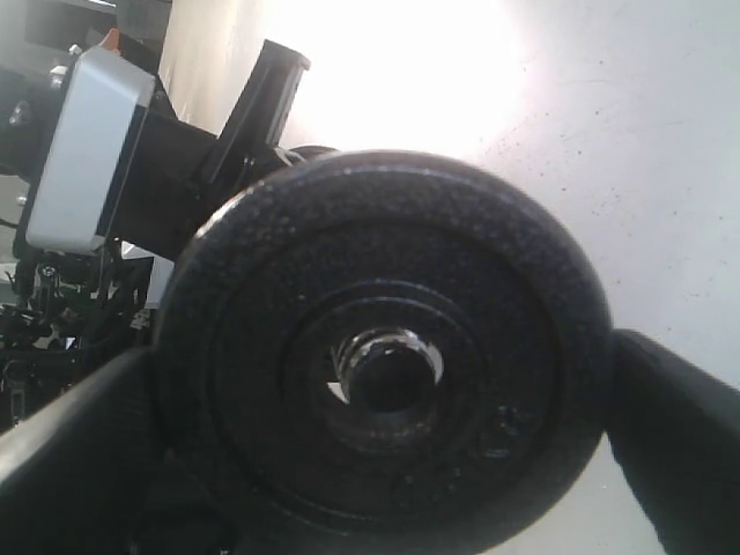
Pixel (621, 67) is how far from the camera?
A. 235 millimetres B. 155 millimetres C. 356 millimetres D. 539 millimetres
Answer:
A. 235 millimetres
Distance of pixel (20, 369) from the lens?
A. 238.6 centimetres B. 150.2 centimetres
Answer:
B. 150.2 centimetres
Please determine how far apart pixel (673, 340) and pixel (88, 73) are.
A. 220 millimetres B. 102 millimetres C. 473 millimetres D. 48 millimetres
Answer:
A. 220 millimetres
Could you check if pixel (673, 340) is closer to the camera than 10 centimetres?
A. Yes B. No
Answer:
B. No
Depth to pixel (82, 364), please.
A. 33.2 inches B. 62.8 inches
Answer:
B. 62.8 inches
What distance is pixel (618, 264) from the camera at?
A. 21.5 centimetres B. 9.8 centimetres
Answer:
A. 21.5 centimetres
